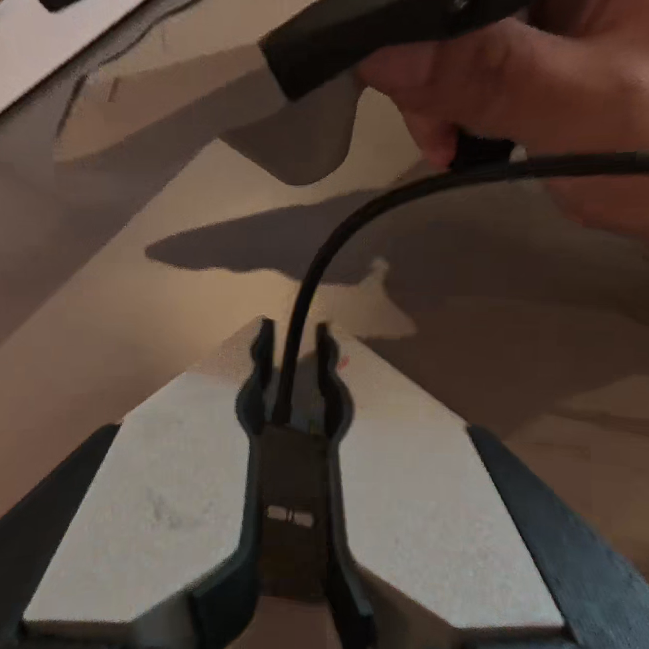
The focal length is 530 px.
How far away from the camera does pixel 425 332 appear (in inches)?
8.77

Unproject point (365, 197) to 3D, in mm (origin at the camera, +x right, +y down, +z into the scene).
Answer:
(17, -55, 245)

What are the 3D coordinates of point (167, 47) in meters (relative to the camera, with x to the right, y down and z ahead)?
(-0.033, -0.057, 0.115)

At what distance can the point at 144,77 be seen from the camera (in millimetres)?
116

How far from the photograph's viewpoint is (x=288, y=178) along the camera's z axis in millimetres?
158

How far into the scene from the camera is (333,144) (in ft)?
0.496

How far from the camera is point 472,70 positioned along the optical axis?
131mm

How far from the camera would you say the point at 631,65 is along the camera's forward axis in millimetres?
138

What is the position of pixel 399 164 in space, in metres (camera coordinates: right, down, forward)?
(0.032, -0.071, 0.252)

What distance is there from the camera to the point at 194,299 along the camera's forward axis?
22.4 cm

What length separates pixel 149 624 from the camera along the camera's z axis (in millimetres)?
60

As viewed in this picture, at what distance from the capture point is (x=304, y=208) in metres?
0.242
